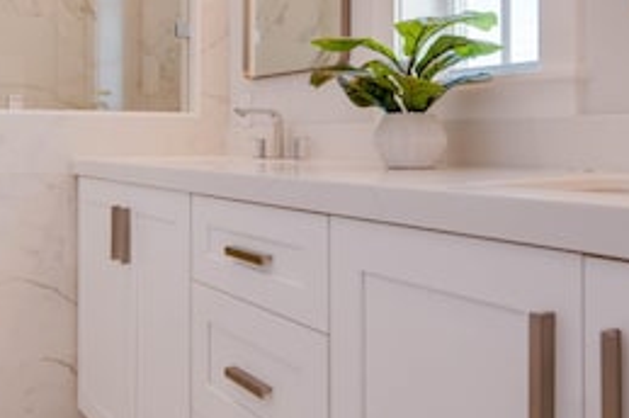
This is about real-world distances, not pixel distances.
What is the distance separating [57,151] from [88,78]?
292mm

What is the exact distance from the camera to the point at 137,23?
8.12 ft

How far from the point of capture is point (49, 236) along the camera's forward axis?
87.5 inches

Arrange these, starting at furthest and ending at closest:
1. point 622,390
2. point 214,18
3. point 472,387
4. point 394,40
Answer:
1. point 214,18
2. point 394,40
3. point 472,387
4. point 622,390

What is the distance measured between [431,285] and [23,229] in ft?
5.32

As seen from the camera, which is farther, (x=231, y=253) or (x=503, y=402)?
(x=231, y=253)

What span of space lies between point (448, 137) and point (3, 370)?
4.71 feet

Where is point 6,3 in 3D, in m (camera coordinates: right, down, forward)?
(-0.96, -0.65, 2.34)

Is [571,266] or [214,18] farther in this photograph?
[214,18]

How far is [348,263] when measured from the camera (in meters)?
1.03

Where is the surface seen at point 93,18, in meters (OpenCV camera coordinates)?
(-0.71, -0.62, 2.40)

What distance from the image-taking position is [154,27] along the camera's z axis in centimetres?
251

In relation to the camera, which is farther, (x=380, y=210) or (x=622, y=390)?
(x=380, y=210)

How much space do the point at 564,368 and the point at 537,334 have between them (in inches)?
1.5

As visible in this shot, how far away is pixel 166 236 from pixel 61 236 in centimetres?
76

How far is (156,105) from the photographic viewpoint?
2.47 m

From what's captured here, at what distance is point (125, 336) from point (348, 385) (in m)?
0.96

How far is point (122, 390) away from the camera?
1.87m

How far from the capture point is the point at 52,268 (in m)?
2.23

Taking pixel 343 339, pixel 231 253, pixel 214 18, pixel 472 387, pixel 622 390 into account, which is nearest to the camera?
pixel 622 390

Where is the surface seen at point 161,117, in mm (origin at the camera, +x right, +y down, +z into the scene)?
(-488, -300, 2406)

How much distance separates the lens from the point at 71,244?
7.37 ft

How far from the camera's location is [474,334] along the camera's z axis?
820mm
